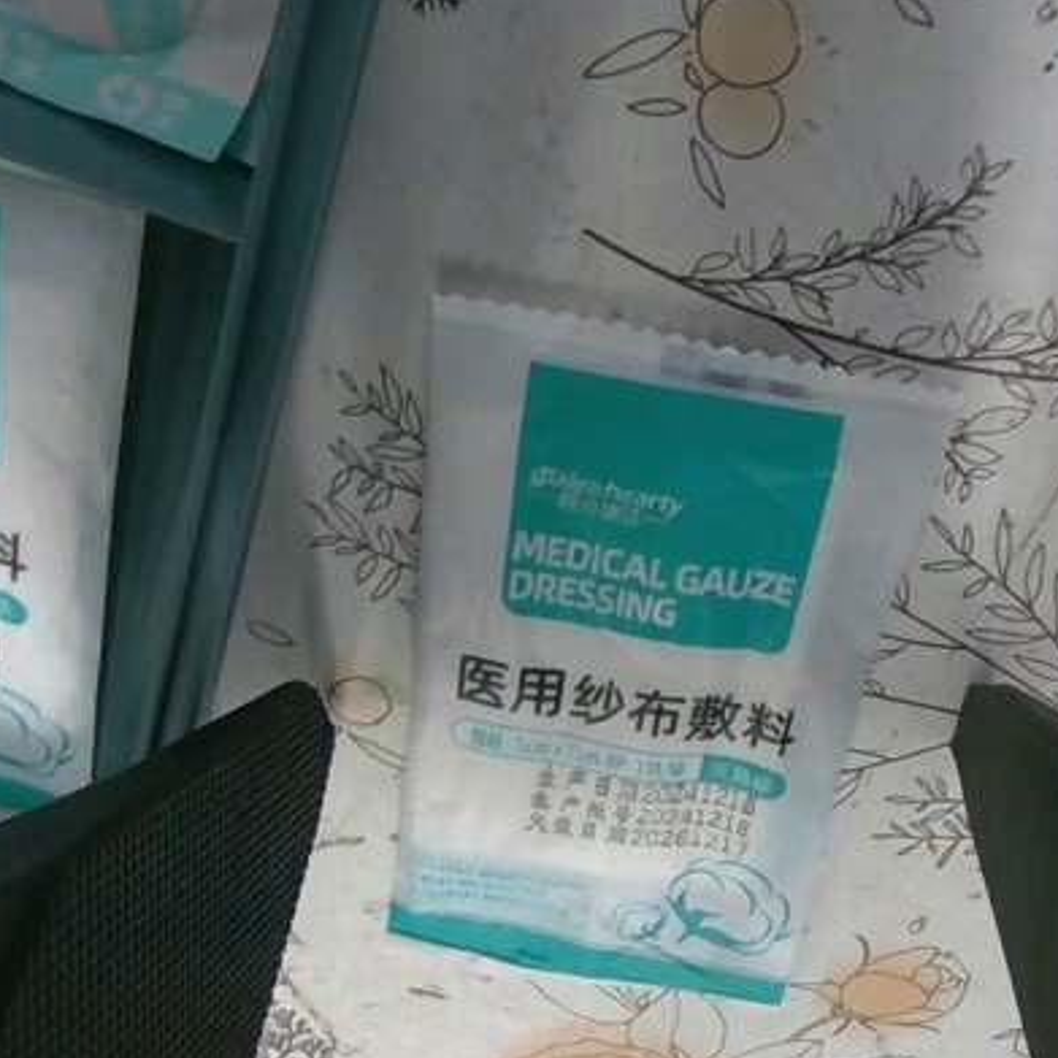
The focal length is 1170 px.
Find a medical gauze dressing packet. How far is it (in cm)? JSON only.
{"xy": [675, 483], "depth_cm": 13.4}
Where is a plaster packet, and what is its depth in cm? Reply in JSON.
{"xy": [101, 4], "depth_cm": 10.7}
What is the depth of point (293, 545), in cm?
14.4
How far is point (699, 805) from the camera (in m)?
0.16
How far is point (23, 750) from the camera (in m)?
0.15
